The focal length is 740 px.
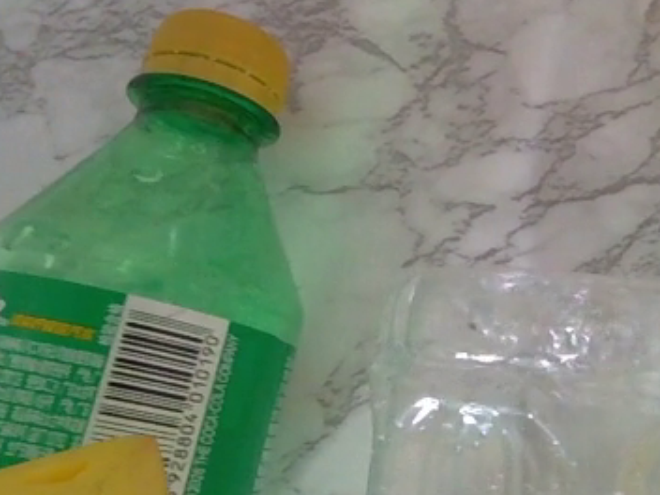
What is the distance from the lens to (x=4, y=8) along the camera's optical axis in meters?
0.210

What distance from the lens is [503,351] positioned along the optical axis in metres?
0.154

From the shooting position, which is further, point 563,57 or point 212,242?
point 563,57

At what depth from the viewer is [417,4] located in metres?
0.173

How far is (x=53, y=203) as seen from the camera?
134 millimetres

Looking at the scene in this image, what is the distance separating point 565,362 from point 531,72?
6.5cm

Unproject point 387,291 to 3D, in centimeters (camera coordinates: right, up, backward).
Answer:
(1.3, -1.0, -16.4)

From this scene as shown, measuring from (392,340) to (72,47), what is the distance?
11.6 cm

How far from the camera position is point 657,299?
0.479 ft

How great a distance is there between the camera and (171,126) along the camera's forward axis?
151 mm

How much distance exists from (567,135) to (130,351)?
100 mm

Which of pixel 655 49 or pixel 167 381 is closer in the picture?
pixel 167 381

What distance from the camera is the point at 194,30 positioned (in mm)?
152

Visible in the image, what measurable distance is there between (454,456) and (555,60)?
0.089 m

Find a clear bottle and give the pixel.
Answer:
(554,450)

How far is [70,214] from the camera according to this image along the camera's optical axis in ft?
0.428

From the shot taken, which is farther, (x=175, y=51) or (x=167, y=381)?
(x=175, y=51)

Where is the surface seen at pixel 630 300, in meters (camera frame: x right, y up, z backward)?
(0.062, -0.011, -0.147)
